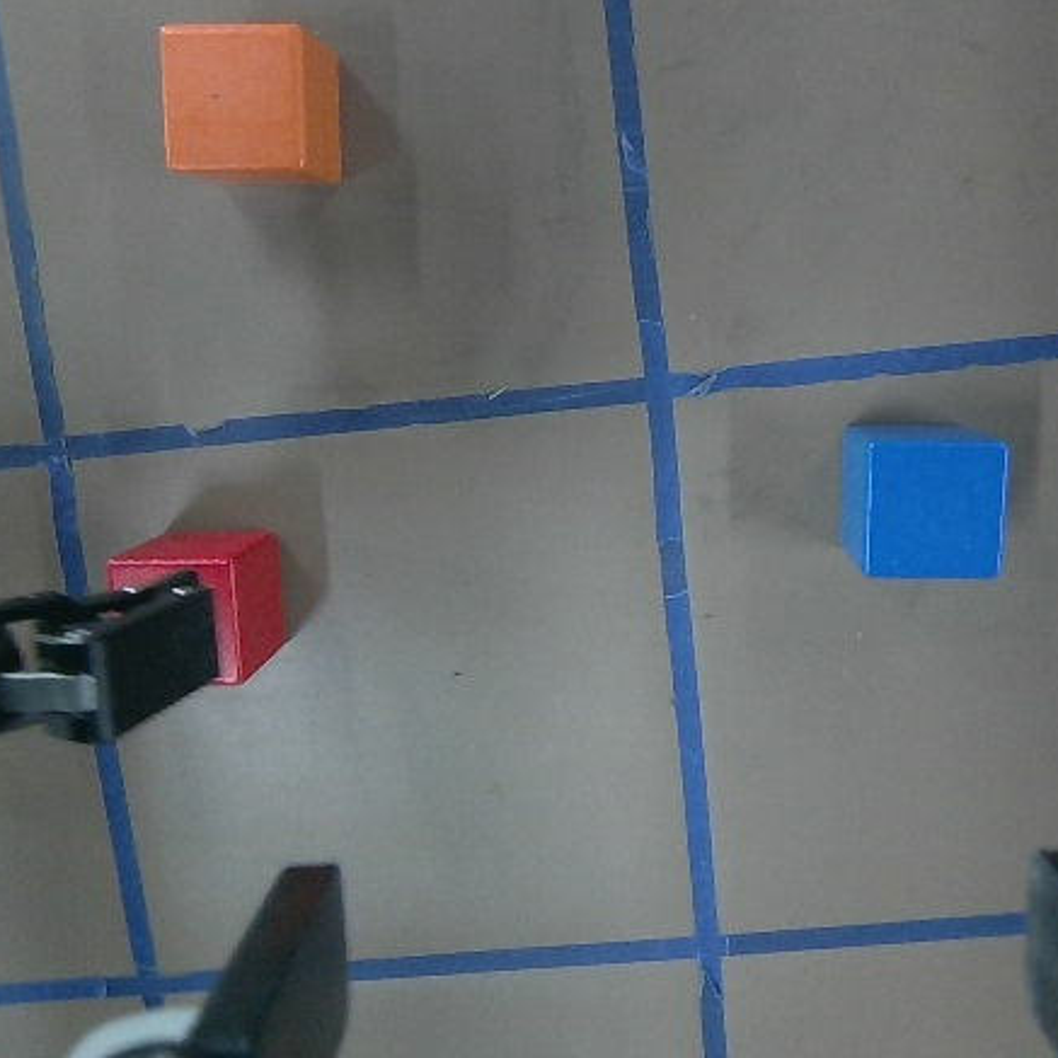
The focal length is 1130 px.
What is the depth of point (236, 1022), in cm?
11.0
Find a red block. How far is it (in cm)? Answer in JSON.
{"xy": [233, 562], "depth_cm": 41.4}
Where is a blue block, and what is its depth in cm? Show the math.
Position in the image: (921, 483)
Edge pixels: (843, 501), (1005, 501)
Apparent size = 1005 - 843 = 162 px
Real size: about 5.8 cm
Depth = focal length * real size / apparent size = 1130 * 5.8 / 162 = 40.5 cm
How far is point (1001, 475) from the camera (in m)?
0.391
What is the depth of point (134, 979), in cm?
49.3
